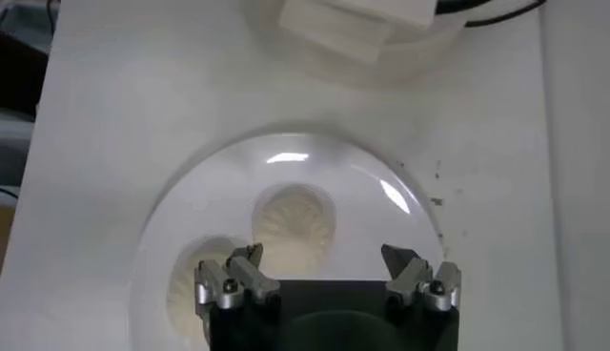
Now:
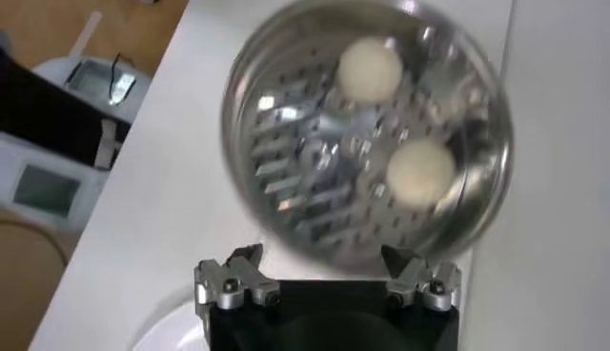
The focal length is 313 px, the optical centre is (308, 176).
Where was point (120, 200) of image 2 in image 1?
[79, 68]
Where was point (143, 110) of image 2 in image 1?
out of view
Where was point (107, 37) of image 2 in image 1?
out of view
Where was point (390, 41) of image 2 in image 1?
out of view
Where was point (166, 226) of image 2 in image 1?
[150, 89]
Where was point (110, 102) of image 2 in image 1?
hidden
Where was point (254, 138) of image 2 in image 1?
out of view
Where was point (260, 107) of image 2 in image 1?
out of view
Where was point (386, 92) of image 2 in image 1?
out of view
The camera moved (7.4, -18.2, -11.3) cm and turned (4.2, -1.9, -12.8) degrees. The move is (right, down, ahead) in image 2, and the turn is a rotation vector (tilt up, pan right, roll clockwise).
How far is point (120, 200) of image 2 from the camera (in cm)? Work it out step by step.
In image 1: (79, 68)
Lens distortion: small
With the camera's turn undone = (79, 68) rotated by (-4.2, 1.9, 12.8) degrees = (126, 51)
Disparity in y = 51 - 200 = -149 px
Pixels from centre = 51 - 176 = -125 px
Depth = (focal length · move down - pixels from centre · move ahead) / disparity = (313 · (-18.2) - (-125) · (-11.3)) / (-149) = (-5696.6 - 1412.5) / (-149) = -7109.1 / (-149) = 47.7 cm
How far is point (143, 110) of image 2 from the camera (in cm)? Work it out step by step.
In image 1: out of view, so can't triangulate
Depth by eye ≈ 50.6 cm
